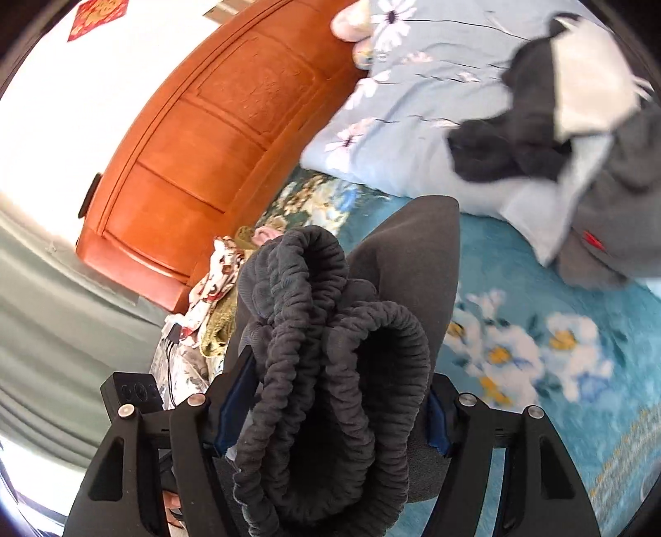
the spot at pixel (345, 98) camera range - 0.81 m
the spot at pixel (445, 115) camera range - 0.32 m
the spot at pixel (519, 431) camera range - 0.06 m
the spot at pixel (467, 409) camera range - 0.07 m
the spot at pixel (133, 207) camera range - 0.63 m
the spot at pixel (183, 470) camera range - 0.05 m
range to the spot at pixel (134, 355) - 0.94 m
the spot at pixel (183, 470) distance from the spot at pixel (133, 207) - 0.91 m
